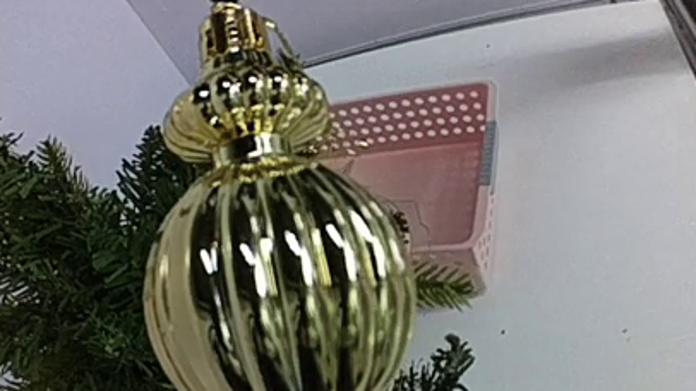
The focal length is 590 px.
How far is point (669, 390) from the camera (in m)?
0.411
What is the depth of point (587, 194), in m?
0.537
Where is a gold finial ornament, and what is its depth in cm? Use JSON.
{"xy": [282, 297], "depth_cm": 7.0}
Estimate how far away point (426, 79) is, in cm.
72.4
